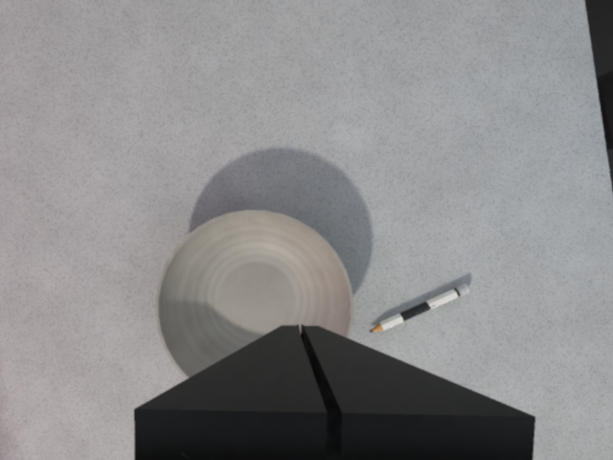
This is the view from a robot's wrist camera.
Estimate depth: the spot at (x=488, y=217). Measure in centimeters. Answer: ~41.9 cm
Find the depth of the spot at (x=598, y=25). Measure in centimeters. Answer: ~106.1 cm
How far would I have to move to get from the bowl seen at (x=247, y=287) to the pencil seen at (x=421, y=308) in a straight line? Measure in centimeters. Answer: ~18.2 cm
